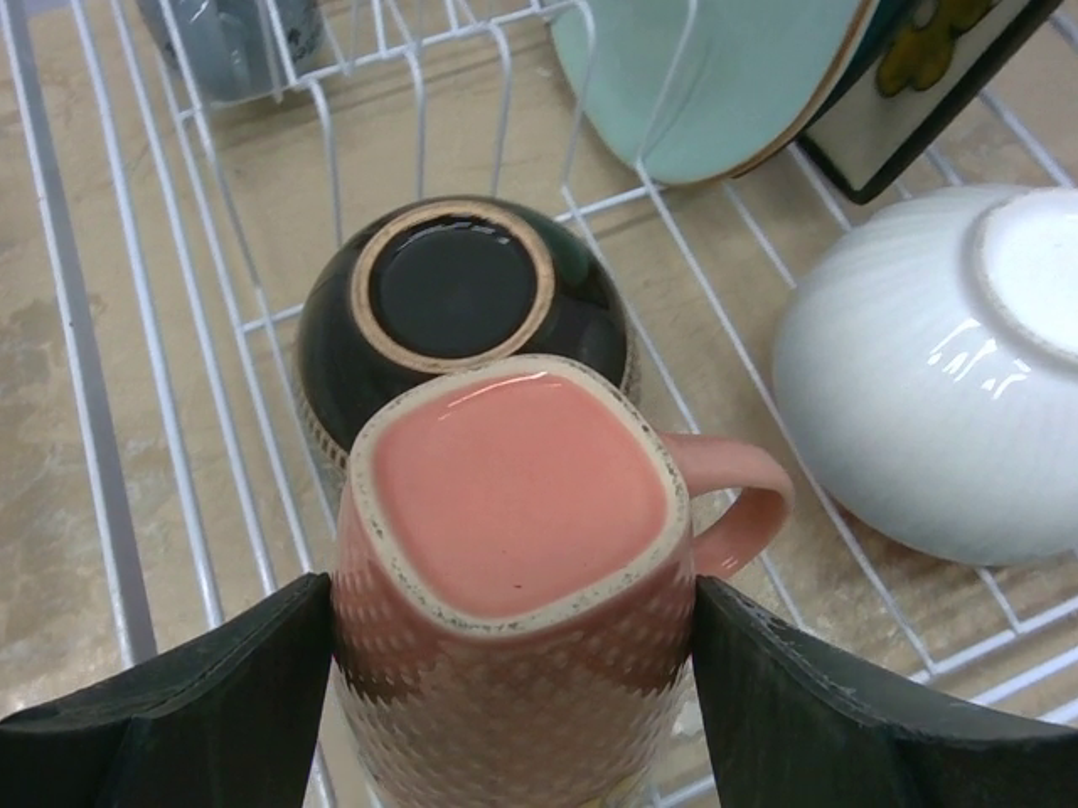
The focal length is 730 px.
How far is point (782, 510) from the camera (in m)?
0.16
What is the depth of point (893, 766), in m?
0.07
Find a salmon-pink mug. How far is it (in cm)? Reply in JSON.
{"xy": [524, 559], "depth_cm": 11.0}
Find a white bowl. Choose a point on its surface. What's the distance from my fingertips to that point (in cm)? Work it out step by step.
Where the fingertips would meet: at (513, 593), depth ~ 14.6 cm
White bowl: at (996, 352), depth ~ 17.4 cm
Forward = object depth - fingertip depth = 17.4 - 14.6 = 2.8 cm
Right of the fingertips ~ 11.5 cm
Down from the fingertips ~ -5.1 cm
Total distance = sqrt(forward**2 + right**2 + down**2) = sqrt(2.8**2 + 11.5**2 + (-5.1)**2) = 12.9 cm
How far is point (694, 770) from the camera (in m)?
0.22
